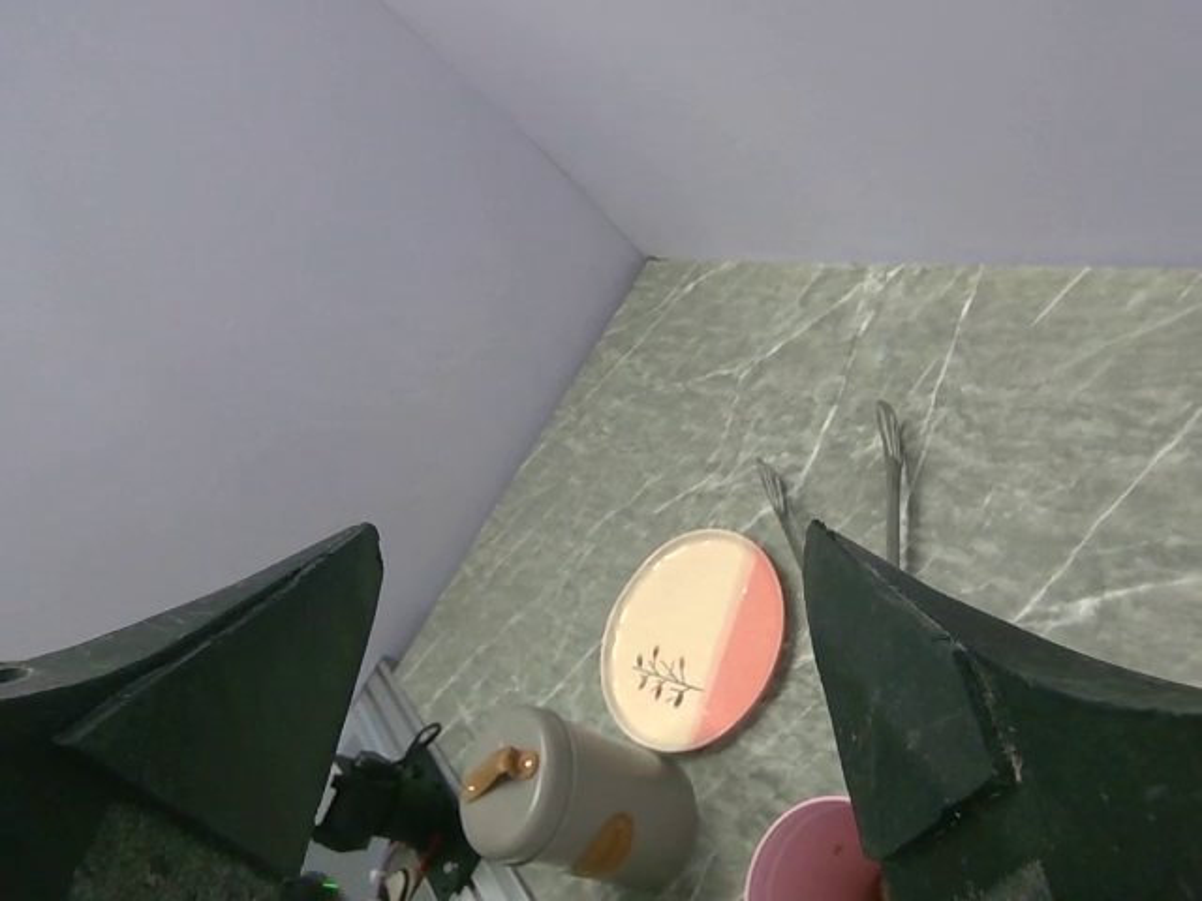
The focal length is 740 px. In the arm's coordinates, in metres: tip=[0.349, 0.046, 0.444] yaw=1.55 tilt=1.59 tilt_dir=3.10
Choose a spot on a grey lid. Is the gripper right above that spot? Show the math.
Grey lid: at (515, 817)
Where the gripper would land: (1145, 889)
Error right in the image: about -0.327 m
Error up in the image: about 0.059 m
Image right, in the arm's axes = (cos(yaw), sin(yaw)) = (cos(1.55), sin(1.55)) = (0.021, 1.000)
Image up, in the arm's axes = (-sin(yaw), cos(yaw)) = (-1.000, 0.021)
Move = error right * image right + error up * image up = -0.327 * (0.021, 1.000) + 0.059 * (-1.000, 0.021) = (-0.066, -0.326) m
New position = tip + move = (0.349, 0.046) + (-0.066, -0.326) = (0.283, -0.280) m
Distance to move = sqrt((-0.066)^2 + (-0.326)^2) = 0.333 m
Lined up (within 0.02 m)? 0.333 >= 0.02, so no
